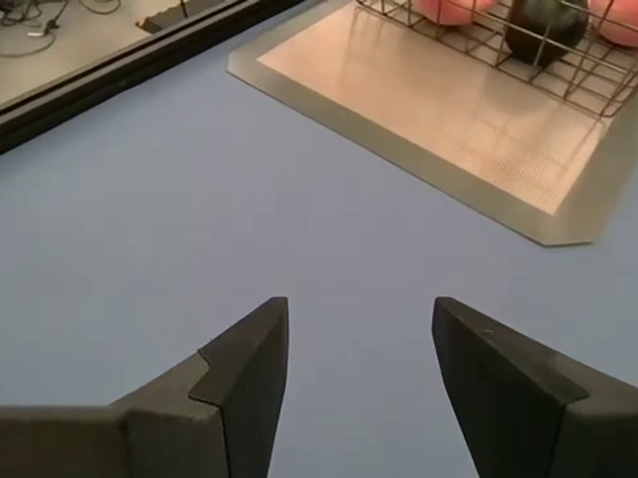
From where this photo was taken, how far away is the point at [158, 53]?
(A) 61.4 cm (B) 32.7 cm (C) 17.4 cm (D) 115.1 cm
B
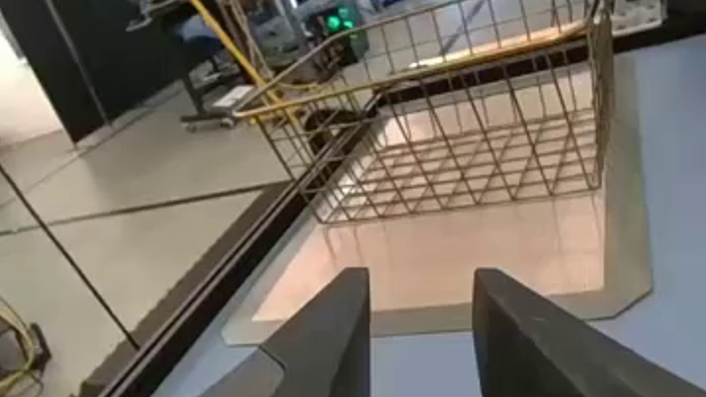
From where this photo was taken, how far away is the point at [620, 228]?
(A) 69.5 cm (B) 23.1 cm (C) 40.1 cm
C
